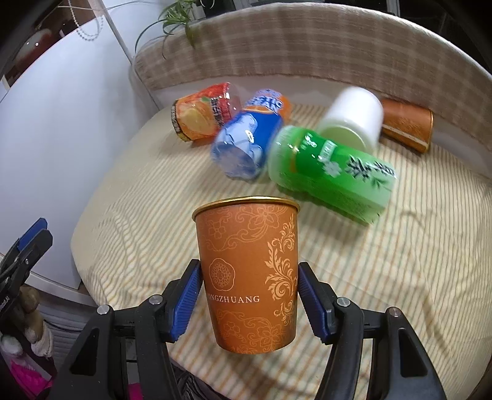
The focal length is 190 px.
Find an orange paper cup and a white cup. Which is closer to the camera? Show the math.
Orange paper cup: pixel (246, 236), depth ≈ 9.0 cm
White cup: pixel (352, 122), depth ≈ 15.1 cm
Depths: 9.0 < 15.1
Closer to the camera: orange paper cup
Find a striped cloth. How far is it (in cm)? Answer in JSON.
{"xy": [386, 271], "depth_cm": 13.6}
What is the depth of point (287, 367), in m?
0.119
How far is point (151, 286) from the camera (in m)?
0.185
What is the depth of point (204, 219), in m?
0.099
